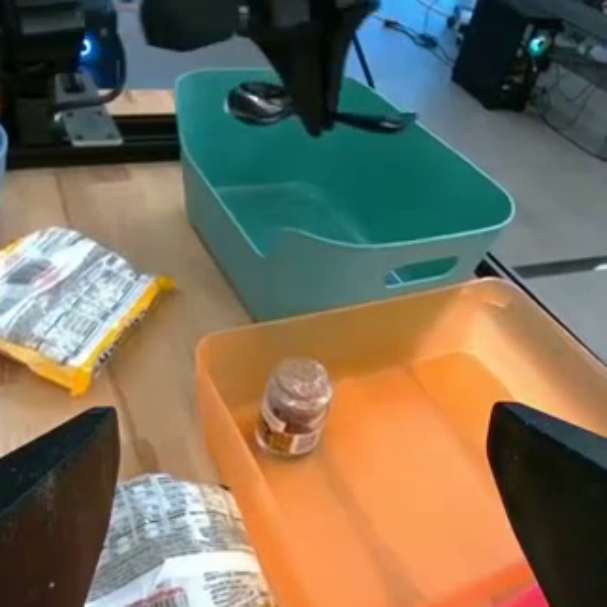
| the small jar separation from fingertips (millimeters) | 246 |
| the orange tray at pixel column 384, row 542 separation from fingertips (millimeters) | 274 |
| the packet at pixel column 53, row 299 separation from fingertips (millimeters) | 337 |
